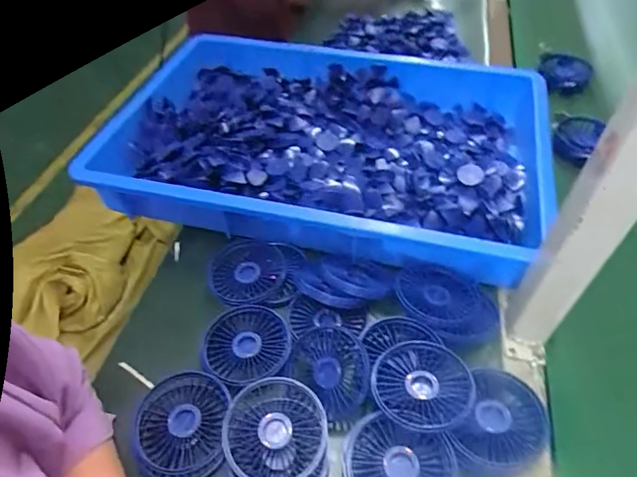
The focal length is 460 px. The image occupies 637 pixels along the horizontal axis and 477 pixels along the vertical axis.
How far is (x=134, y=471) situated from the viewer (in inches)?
15.46

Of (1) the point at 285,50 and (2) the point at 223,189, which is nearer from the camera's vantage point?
(2) the point at 223,189

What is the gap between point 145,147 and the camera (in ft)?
2.06

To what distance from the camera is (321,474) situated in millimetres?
386

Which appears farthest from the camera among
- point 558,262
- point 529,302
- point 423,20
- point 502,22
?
point 502,22

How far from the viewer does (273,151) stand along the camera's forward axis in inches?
23.79

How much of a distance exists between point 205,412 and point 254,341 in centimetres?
8.4

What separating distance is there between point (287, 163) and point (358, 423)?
0.33 metres

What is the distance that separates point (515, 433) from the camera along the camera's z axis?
38.4 centimetres

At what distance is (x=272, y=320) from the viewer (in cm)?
49.0

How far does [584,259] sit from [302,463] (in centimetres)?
29.0

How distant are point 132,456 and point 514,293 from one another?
38.3 cm

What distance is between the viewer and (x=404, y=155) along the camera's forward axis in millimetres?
638

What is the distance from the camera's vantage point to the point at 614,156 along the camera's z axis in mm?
306

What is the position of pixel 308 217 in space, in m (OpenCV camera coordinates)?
(-0.011, -0.023, 0.501)

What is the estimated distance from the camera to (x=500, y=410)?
0.40m

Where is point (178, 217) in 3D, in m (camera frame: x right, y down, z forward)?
(-0.174, -0.026, 0.572)

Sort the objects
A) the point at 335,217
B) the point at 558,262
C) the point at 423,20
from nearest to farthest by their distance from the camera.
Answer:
the point at 558,262 → the point at 335,217 → the point at 423,20

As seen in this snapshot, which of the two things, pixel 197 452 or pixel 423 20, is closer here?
pixel 197 452

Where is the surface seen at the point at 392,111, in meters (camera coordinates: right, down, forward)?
(0.108, -0.186, 0.673)

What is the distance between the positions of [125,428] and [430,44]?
746 mm

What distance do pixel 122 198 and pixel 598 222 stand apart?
20.05 inches

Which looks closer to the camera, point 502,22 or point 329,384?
point 329,384
